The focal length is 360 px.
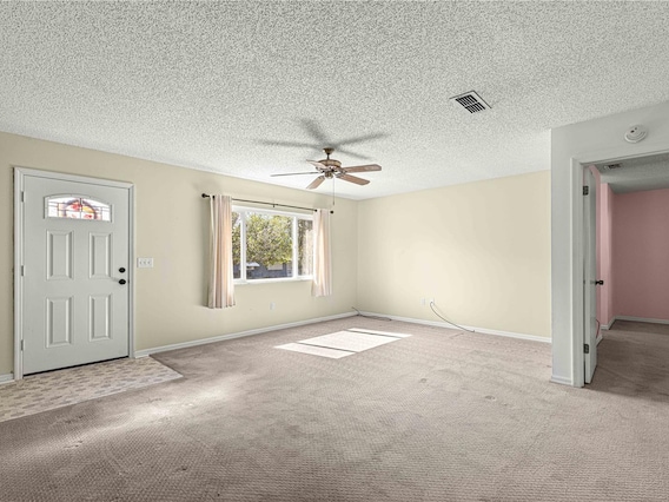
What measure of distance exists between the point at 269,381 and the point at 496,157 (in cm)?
370

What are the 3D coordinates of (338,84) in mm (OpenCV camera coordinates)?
(32, -1220, 2645)

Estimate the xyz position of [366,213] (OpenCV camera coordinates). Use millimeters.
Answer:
(677, -764, 7458)

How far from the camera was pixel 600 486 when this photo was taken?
6.16 ft

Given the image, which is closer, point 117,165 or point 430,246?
point 117,165

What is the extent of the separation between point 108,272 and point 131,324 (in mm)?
678

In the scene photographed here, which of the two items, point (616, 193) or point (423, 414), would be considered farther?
point (616, 193)

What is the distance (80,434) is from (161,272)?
248 centimetres

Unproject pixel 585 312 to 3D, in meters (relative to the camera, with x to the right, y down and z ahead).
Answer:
(2.40, 0.59, 3.38)

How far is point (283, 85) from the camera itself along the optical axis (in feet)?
8.78

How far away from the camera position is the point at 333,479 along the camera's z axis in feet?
6.56

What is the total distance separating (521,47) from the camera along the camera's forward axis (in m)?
2.15

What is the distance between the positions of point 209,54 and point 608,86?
2820mm

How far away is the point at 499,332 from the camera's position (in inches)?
215

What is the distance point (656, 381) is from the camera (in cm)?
337

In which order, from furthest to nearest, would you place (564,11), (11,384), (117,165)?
1. (117,165)
2. (11,384)
3. (564,11)

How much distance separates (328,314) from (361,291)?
38.2 inches

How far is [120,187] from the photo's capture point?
4.41 m

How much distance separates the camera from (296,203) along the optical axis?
21.0 feet

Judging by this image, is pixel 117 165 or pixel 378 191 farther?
pixel 378 191

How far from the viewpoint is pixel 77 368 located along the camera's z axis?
13.2 ft

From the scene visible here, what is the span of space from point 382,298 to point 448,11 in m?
5.76

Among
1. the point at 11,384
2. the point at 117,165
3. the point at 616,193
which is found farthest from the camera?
the point at 616,193
